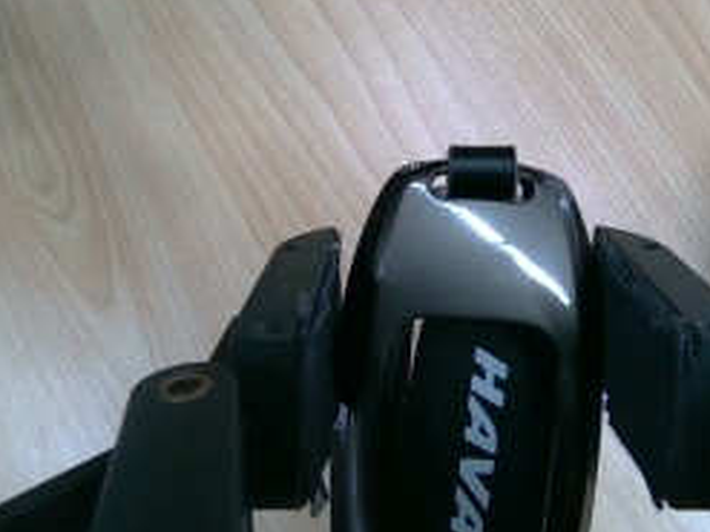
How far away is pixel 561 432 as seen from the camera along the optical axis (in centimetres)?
8.1

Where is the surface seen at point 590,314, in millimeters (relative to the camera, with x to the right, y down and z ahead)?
(33, 7, 84)

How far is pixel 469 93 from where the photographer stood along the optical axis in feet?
0.70

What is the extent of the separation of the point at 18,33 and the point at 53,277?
0.329 feet

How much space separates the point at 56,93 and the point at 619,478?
237mm

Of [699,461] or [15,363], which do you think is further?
[15,363]

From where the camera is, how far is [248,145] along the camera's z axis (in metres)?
0.22

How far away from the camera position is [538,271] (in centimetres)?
8.2

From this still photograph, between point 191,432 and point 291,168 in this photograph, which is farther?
point 291,168

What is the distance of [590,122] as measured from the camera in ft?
0.67

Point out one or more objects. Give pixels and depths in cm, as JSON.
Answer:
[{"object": "glossy black car key fob", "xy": [472, 329], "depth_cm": 8.1}]

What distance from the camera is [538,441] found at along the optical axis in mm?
81

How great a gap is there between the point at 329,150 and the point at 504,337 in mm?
149

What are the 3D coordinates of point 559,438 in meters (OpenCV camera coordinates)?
(0.027, 0.023, 0.081)

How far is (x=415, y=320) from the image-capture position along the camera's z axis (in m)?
0.08

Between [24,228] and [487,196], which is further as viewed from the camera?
[24,228]

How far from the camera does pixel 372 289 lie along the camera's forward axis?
0.09m

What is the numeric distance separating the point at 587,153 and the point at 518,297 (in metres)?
0.14
